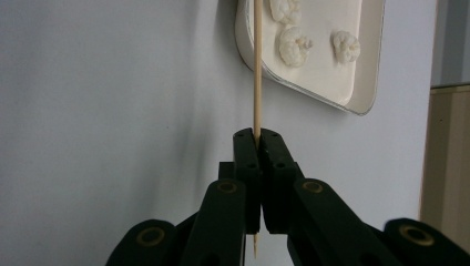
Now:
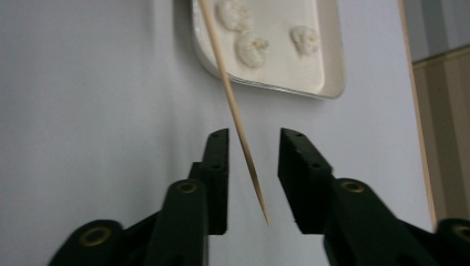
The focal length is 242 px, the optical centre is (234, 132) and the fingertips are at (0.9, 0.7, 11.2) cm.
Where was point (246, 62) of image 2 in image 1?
[284, 59]
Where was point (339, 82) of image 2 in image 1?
[366, 99]
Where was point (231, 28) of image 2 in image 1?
[277, 18]
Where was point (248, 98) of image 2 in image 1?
[278, 97]
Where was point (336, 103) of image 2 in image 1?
[359, 119]
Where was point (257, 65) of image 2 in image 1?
[295, 65]
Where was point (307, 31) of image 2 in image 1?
[350, 38]
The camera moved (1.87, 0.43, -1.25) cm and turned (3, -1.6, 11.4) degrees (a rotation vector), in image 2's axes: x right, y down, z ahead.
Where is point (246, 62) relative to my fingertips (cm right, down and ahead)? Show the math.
Same point in image 1: (284, 59)
Lens distortion: small
Without the rotation = (284, 59) rotated by (-3, 1.6, -11.4) degrees = (276, 63)
Parallax in x = 276 - 246 = 30 px
Pixels from centre = 276 - 234 = 42 px
Depth = (focal length * move right - pixels from centre * move ahead) / parallax = (242 * 1.87 - 42 * (-1.25)) / 30 = (452.54 - (-52.5)) / 30 = 505.04 / 30 = 16.8 cm
Right of the camera = (x - centre x) * depth / focal length = (246 - 234) * 16.8 / 242 = 0.8 cm
Down from the camera = (y - centre y) * depth / focal length = (62 - 132) * 16.8 / 242 = -4.9 cm
Offset = (right, down, depth) - fingertips = (0.8, -4.9, 16.8) - (0.9, 0.7, 11.2) = (-0.1, -5.6, 5.6) cm
Between the fingers? no
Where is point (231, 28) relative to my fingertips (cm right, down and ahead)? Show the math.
Same point in image 1: (277, 18)
Lens distortion: small
Without the rotation = (277, 18) rotated by (-3, 1.6, -11.4) degrees = (261, 26)
Parallax in x = 261 - 231 = 30 px
Pixels from centre = 261 - 234 = 27 px
Depth = (focal length * move right - pixels from centre * move ahead) / parallax = (242 * 1.87 - 27 * (-1.25)) / 30 = (452.54 - (-33.75)) / 30 = 486.29 / 30 = 16.2 cm
Right of the camera = (x - centre x) * depth / focal length = (231 - 234) * 16.2 / 242 = -0.2 cm
Down from the camera = (y - centre y) * depth / focal length = (28 - 132) * 16.2 / 242 = -7.0 cm
Offset = (right, down, depth) - fingertips = (-0.2, -7.0, 16.2) - (0.9, 0.7, 11.2) = (-1.1, -7.7, 5.0) cm
Between the fingers? no
